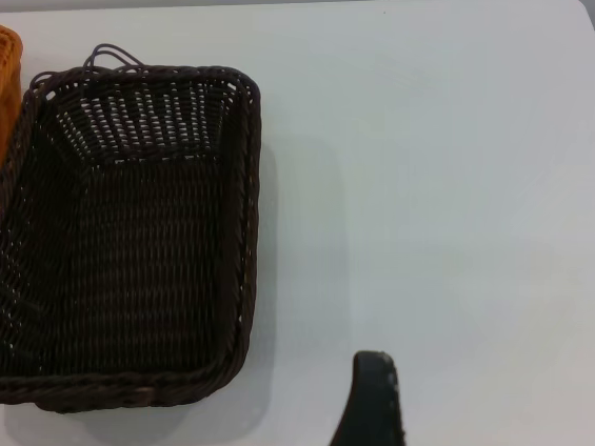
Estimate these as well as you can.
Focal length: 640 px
Q: What's the depth of the surface at (459, 116) in this frame?
A: Roughly 0.618 meters
Q: farther from camera: the surface at (293, 382) or the surface at (231, 356)?
A: The surface at (293, 382)
Q: Check the photo: how much farther is the surface at (309, 83) than the surface at (118, 209)?
A: Roughly 0.085 meters
